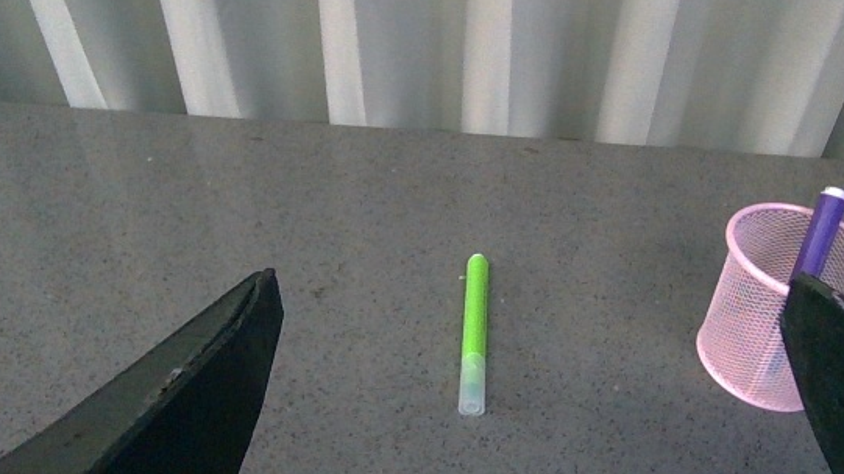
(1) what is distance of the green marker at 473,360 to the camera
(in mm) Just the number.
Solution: 397
